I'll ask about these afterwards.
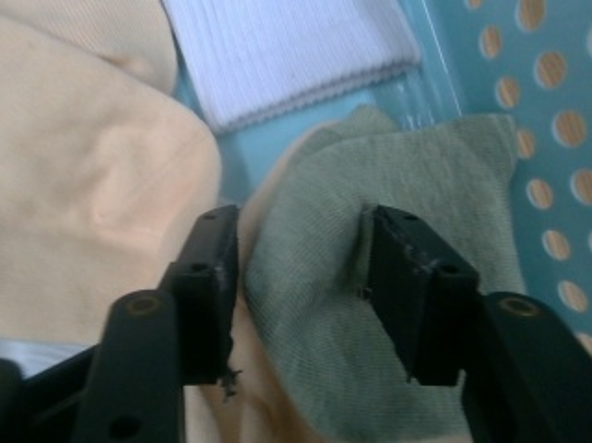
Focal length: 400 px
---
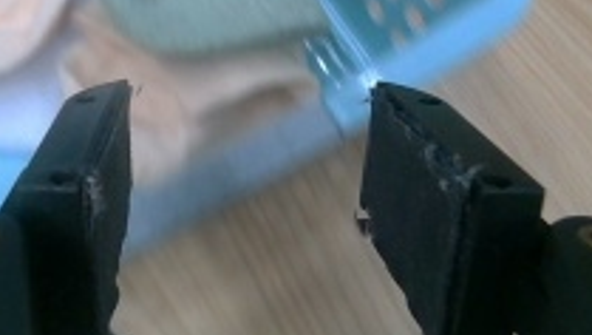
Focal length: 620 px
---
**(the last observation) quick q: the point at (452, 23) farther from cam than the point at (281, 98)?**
no

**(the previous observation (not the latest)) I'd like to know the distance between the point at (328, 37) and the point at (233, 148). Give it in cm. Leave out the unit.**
4.5

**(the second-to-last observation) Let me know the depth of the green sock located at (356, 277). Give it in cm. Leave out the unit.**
9.2

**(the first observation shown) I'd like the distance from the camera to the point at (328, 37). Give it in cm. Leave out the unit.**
12.5

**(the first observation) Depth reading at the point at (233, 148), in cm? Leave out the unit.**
12.8

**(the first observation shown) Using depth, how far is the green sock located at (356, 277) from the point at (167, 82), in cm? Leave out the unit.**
8.0

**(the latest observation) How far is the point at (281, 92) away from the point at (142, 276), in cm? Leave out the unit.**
7.8

